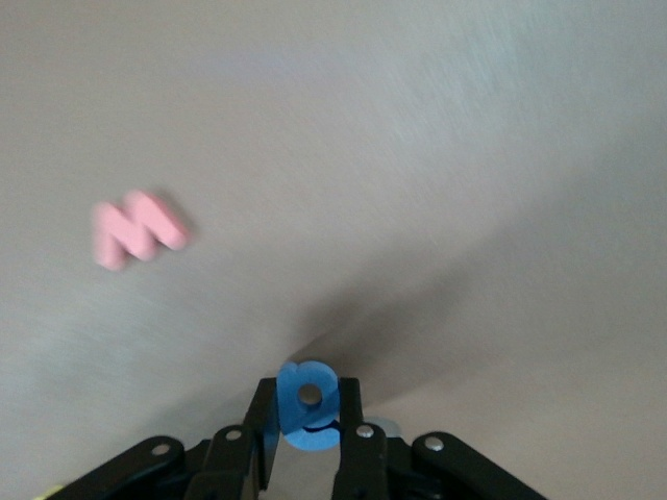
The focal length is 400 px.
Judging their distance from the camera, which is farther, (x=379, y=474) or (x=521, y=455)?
(x=521, y=455)

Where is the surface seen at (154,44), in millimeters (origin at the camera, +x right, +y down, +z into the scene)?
(-71, -82, 158)

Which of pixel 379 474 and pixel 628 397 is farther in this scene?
pixel 628 397

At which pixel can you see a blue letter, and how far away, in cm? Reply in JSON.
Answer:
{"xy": [305, 405], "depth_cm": 15.4}

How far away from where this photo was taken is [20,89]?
0.16 m

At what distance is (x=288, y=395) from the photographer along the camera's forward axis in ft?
0.49

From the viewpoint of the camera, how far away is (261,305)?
16.7 cm

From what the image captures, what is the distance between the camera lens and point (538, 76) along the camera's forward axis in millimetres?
152

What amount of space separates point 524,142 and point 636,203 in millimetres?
50

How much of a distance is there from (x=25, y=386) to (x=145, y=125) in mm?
127

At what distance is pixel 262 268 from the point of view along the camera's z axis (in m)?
0.17

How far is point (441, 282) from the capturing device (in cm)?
16.2

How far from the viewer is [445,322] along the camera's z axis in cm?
16.4

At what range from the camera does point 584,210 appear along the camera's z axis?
0.16 metres

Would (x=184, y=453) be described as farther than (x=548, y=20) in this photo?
No

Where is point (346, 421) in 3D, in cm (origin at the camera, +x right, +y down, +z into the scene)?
(0.3, 5.3, 12.6)

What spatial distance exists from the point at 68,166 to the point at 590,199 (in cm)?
21.0

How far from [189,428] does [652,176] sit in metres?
0.21
